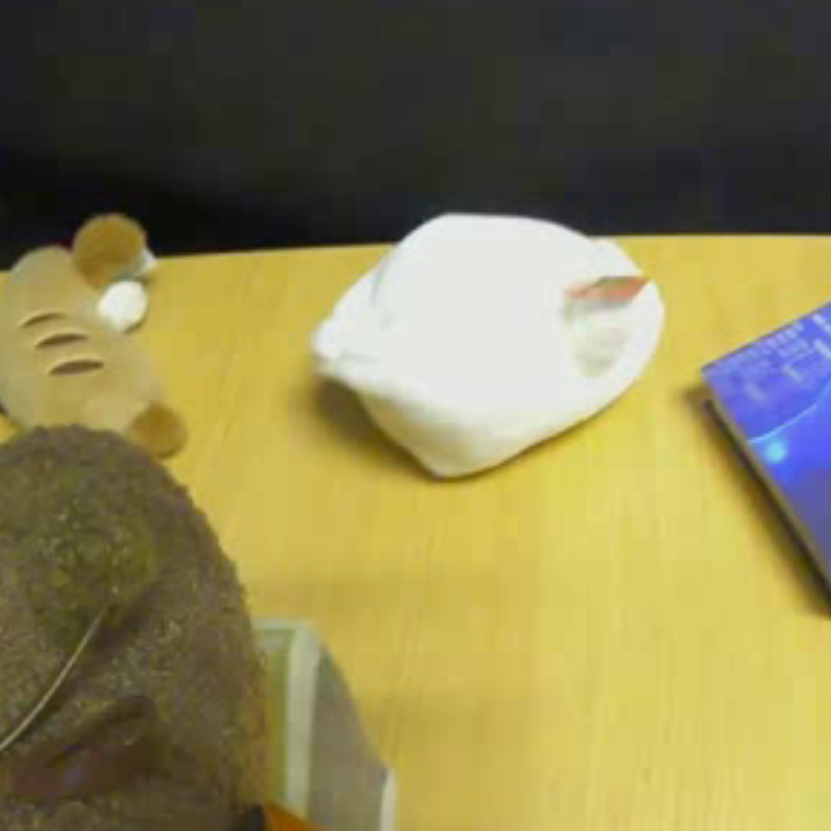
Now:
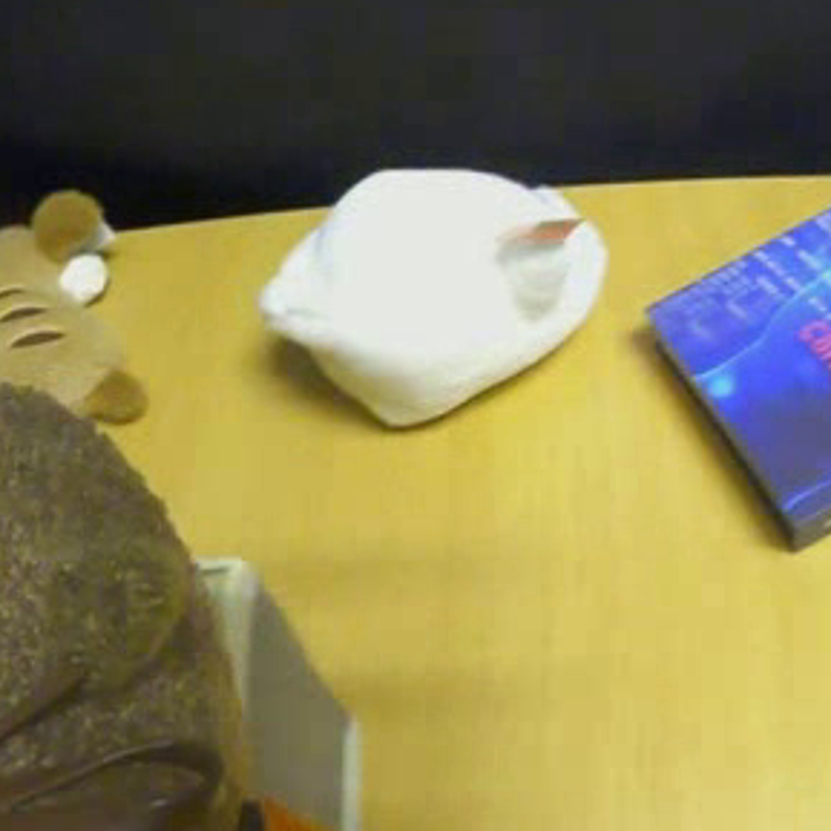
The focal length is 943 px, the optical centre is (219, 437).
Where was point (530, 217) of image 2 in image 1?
[594, 271]
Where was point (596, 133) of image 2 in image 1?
[644, 181]
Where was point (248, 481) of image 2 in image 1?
[289, 522]
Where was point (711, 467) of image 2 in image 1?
[759, 532]
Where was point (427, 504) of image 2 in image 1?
[472, 555]
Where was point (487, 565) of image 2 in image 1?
[531, 619]
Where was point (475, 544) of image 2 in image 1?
[520, 598]
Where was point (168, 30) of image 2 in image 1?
[224, 53]
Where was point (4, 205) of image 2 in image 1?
[43, 224]
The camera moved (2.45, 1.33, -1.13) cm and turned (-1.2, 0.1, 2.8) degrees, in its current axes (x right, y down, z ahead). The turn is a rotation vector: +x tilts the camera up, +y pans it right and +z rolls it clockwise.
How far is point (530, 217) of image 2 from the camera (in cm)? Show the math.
Same point in image 1: (594, 271)
Lens distortion: too large to triangulate
Depth ≈ 46.9 cm
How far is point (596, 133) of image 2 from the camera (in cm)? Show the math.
Same point in image 1: (644, 181)
Lens distortion: too large to triangulate
Depth ≈ 65.8 cm
